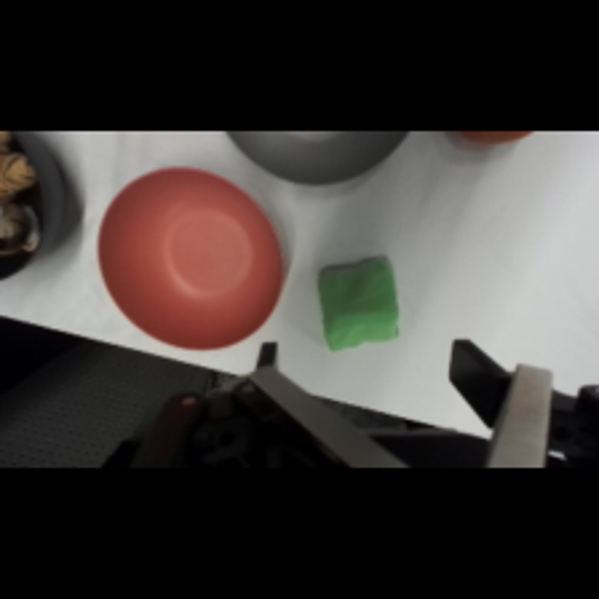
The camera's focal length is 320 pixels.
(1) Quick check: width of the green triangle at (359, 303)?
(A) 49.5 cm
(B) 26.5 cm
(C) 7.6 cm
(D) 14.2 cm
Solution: (C) 7.6 cm
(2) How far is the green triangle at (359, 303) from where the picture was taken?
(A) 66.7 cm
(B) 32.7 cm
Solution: (B) 32.7 cm
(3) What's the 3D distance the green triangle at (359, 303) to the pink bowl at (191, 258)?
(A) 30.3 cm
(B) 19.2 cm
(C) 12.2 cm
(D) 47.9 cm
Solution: (B) 19.2 cm
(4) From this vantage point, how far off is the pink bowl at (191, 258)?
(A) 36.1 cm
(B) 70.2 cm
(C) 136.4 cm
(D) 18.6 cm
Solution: (A) 36.1 cm
